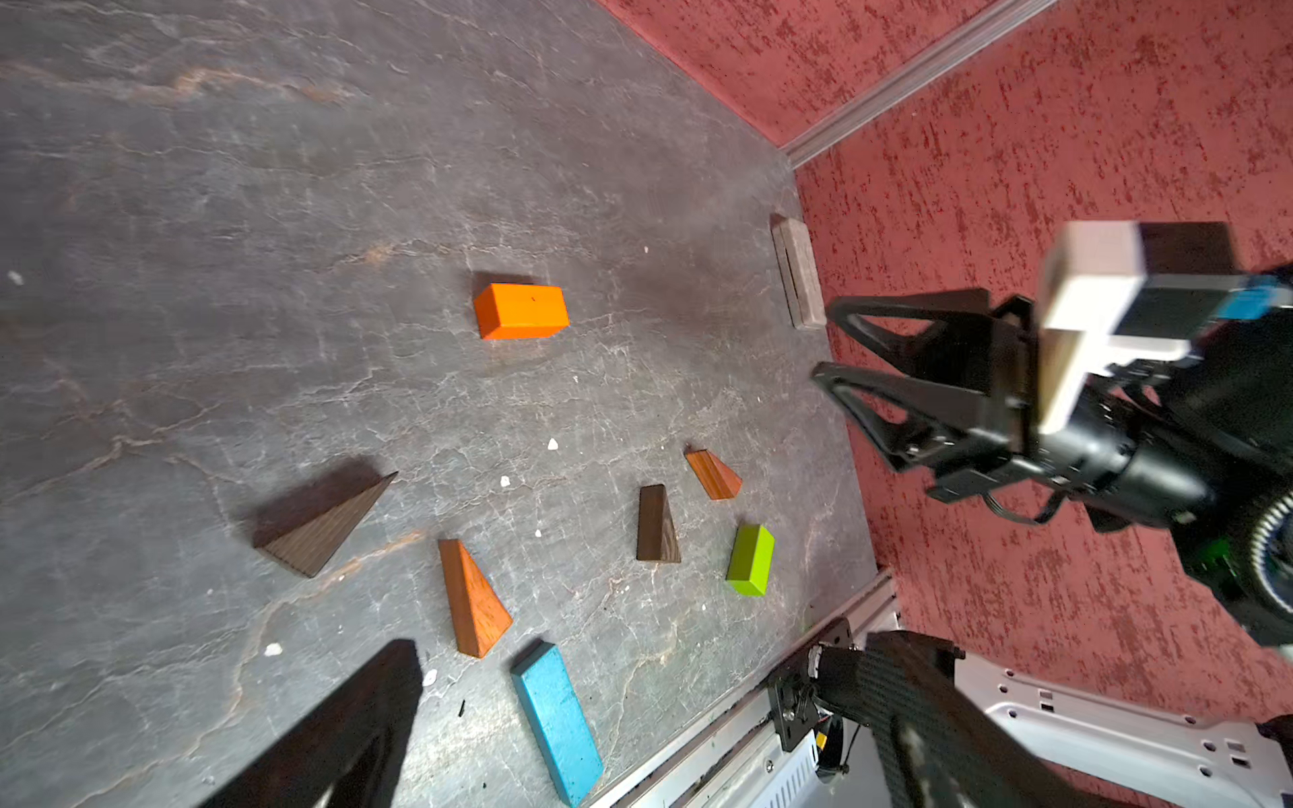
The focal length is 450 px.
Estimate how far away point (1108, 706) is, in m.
0.38
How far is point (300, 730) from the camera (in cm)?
6.9
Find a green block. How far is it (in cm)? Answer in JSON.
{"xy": [751, 553], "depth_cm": 46.9}
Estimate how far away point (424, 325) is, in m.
0.30
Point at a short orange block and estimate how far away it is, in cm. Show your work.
Pixel: (518, 312)
Opposite edges: (476, 312), (566, 309)
Span in pixels = √((566 - 476)² + (312 - 309)²) = 90 px
Physical span ≈ 6.5 cm
Distance = focal length · physical span / span in pixels = 450 · 6.5 / 90 = 32.5 cm
